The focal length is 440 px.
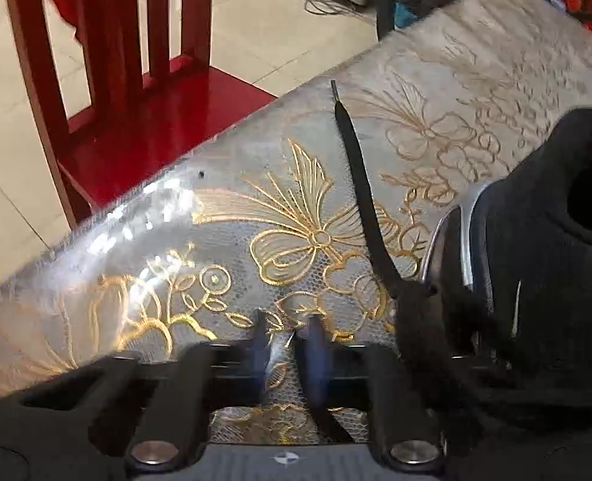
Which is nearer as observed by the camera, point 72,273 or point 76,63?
point 72,273

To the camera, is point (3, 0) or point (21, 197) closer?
point (21, 197)

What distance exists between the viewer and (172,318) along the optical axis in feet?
0.509

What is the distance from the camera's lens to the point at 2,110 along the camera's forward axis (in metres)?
1.137

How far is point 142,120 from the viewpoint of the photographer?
0.678 m

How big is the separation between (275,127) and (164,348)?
126mm

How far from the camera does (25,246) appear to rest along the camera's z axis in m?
0.934

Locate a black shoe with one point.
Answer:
[585,279]

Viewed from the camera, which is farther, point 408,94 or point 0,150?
point 0,150

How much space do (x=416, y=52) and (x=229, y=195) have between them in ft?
0.658

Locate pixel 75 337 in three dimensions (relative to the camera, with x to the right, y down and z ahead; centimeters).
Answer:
(-7.8, 3.6, 14.2)

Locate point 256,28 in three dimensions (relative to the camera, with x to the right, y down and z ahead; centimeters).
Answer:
(-15.5, -83.9, 161.9)

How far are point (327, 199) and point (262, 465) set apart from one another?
15.6 cm

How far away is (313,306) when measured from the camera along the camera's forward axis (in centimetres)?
17.0

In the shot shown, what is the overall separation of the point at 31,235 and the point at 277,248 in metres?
1.005

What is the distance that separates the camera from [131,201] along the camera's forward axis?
0.178m

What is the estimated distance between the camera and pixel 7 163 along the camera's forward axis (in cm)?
104.2

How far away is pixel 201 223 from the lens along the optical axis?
0.590 feet
